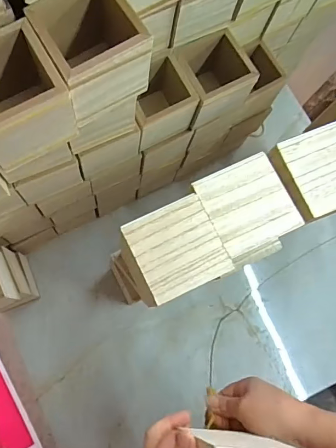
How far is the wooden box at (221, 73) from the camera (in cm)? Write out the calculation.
Opposite edges: (227, 29), (193, 129)
Real size ≈ 16.1 cm
Size in the image = √((227 - 193)² + (129 - 29)²) = 106 px
Focal length ≈ 400 px
Distance from the camera = focal length · real size / size in the image = 400 · 16.1 / 106 = 60.8 cm
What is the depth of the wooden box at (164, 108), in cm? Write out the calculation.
Opposite edges: (175, 59), (139, 150)
Real size ≈ 15.6 cm
Size in the image = √((175 - 139)² + (150 - 59)²) = 98 px
Distance from the camera = focal length · real size / size in the image = 400 · 15.6 / 98 = 63.7 cm
